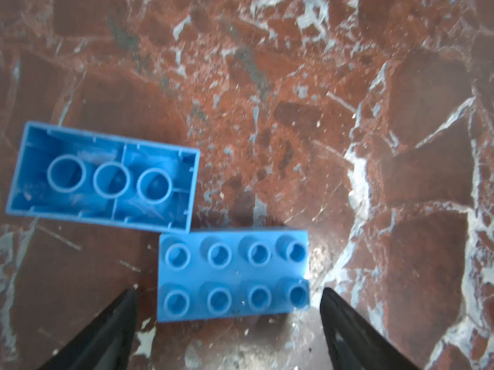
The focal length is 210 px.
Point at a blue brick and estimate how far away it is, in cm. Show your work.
Position in the image: (87, 177)
Opposite edges: (16, 167), (194, 191)
Apparent size = sqrt((194 - 16)**2 + (191 - 167)**2) = 180 px
Physical size ~ 6.3 cm
Distance = focal length * physical size / apparent size = 210 * 6.3 / 180 = 7.3 cm
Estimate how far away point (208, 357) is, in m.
0.101
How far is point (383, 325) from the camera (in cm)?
11.5
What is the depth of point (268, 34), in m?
0.121
